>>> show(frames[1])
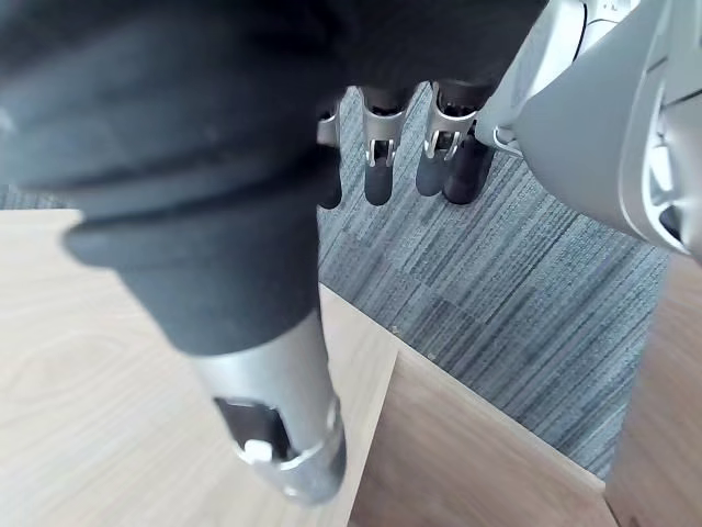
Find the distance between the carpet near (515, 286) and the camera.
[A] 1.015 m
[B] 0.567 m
B
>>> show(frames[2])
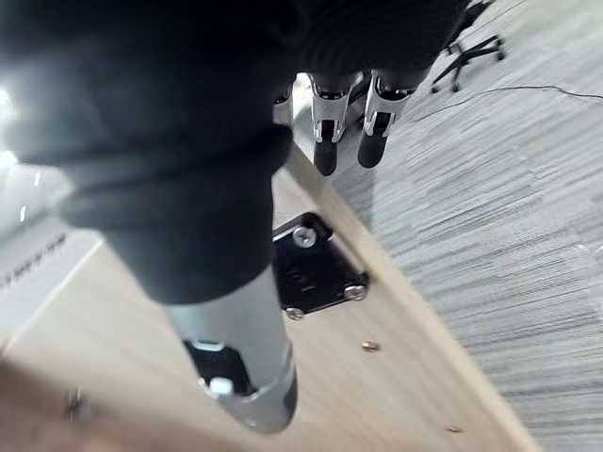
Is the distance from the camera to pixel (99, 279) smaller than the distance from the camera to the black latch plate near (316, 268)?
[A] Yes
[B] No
B
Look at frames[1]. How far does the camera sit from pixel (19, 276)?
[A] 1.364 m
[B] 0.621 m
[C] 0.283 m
C
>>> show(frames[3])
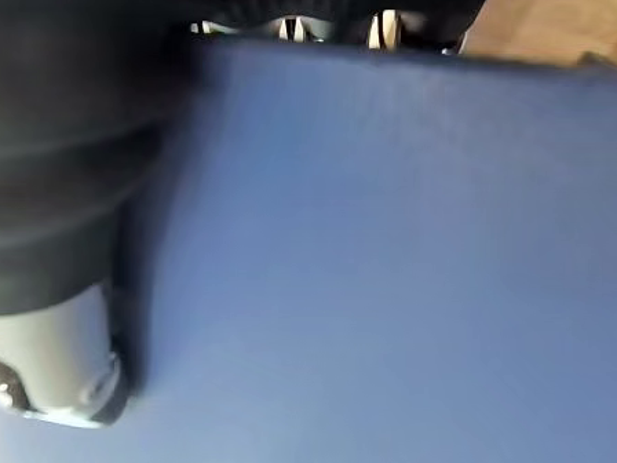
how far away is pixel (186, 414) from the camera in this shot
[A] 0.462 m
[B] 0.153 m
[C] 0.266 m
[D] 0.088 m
D
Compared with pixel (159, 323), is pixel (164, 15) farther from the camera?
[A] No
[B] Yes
A
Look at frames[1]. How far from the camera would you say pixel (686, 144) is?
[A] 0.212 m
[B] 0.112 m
B
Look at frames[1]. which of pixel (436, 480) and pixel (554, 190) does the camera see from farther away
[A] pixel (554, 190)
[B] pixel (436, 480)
B
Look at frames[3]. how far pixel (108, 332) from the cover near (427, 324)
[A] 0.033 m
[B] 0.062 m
B
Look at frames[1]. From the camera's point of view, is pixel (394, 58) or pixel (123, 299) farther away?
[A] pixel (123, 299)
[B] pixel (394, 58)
A
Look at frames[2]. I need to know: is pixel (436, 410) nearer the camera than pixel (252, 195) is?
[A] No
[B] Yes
A
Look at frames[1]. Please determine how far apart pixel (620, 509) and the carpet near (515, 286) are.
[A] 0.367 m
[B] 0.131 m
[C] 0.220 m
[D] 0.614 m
A
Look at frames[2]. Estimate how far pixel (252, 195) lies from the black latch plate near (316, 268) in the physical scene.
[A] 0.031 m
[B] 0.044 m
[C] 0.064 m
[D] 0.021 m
C
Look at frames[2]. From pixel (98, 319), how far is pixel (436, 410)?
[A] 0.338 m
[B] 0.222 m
B
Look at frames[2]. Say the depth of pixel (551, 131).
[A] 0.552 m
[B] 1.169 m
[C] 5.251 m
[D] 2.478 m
B
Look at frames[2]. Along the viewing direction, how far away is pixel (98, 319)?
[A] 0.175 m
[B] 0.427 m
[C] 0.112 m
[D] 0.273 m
A
